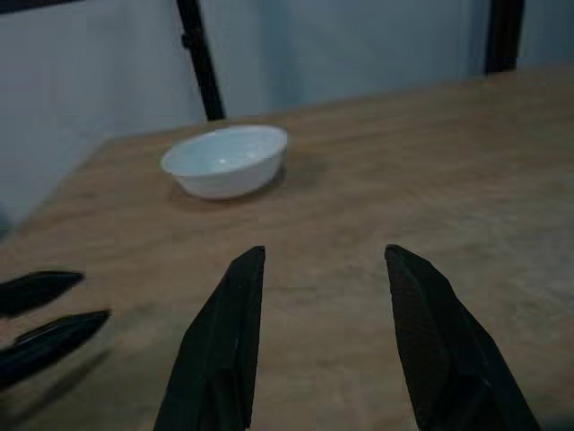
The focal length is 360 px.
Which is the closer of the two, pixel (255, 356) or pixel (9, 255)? pixel (255, 356)
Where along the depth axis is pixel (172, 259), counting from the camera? 31.5 centimetres
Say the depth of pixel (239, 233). 33.3 centimetres
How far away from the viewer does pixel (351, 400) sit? 17.7 centimetres
